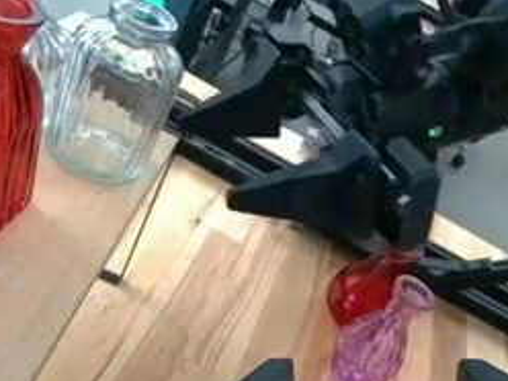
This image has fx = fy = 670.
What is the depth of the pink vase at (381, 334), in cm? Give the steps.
True size ≈ 4.9 cm
Edges: (364, 317), (405, 358)
Size in the image = sqrt((405 - 364)^2 + (358 - 317)^2) = 58 px
Distance from the camera = focal length * true size / size in the image = 670 * 4.9 / 58 = 56.6 cm
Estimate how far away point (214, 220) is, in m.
0.669
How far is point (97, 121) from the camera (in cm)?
36.8
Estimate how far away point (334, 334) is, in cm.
63.0
